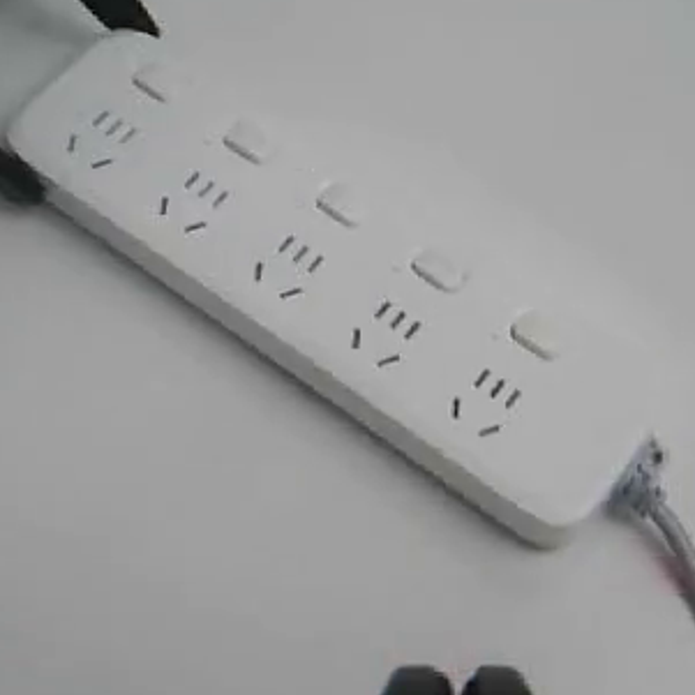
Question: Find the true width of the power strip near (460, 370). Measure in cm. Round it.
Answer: Best guess: 7 cm.

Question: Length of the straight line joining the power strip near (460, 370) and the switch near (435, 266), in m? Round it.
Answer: Somewhere around 0.04 m.

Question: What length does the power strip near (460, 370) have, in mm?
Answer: 251 mm end to end.

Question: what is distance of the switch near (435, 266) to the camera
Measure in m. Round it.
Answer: About 0.40 m from the camera.

